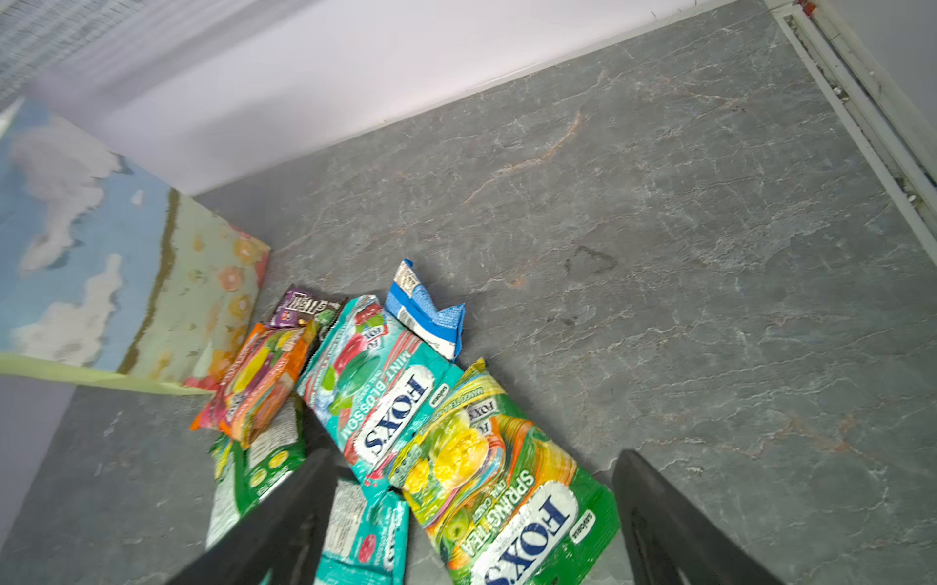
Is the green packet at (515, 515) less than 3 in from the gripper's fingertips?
No.
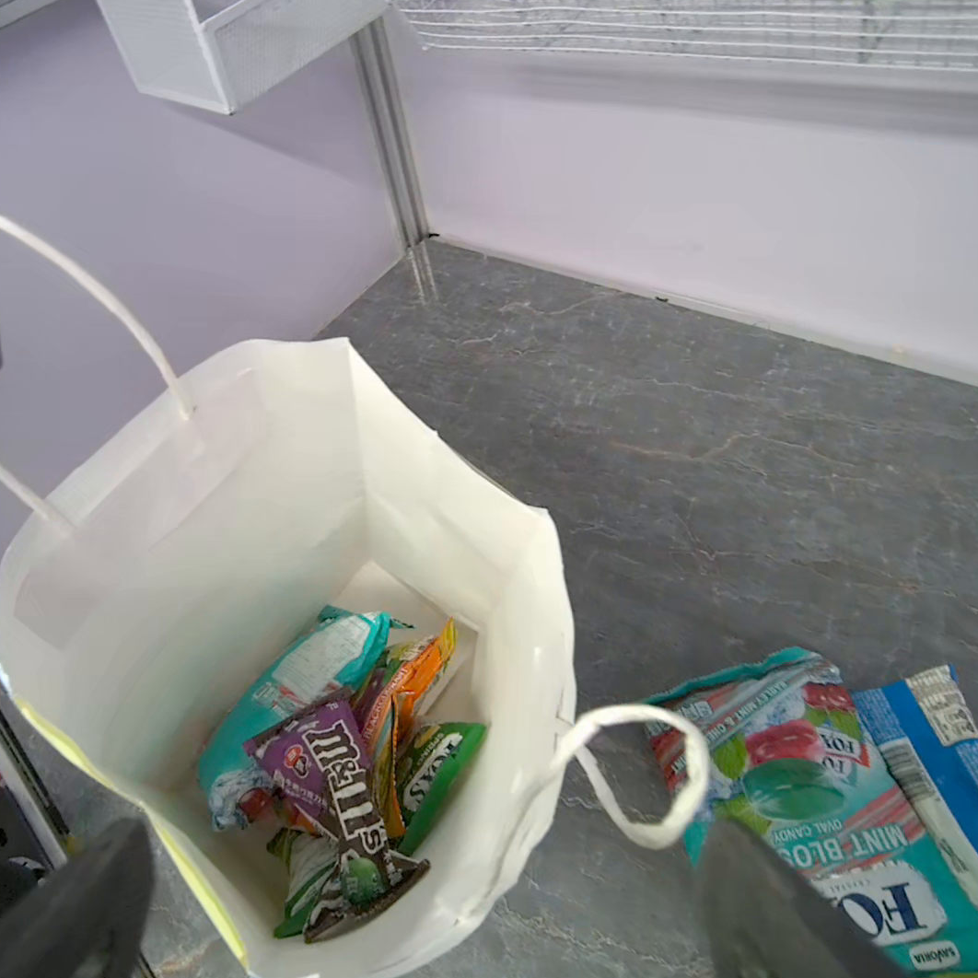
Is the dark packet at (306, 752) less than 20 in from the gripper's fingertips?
Yes.
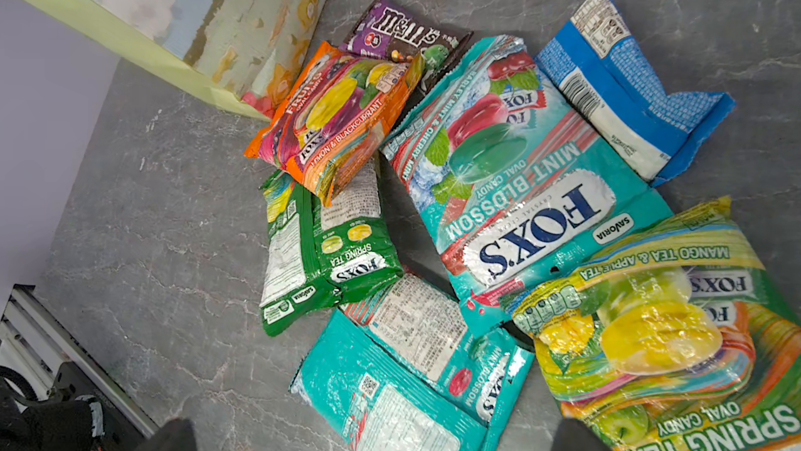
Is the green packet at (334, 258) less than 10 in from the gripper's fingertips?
Yes.
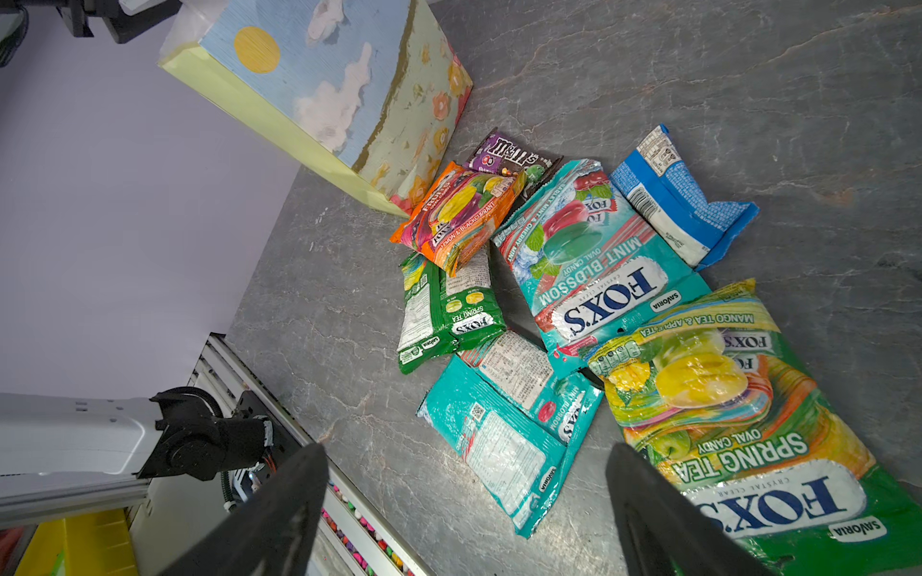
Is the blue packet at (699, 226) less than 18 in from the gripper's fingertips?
Yes.
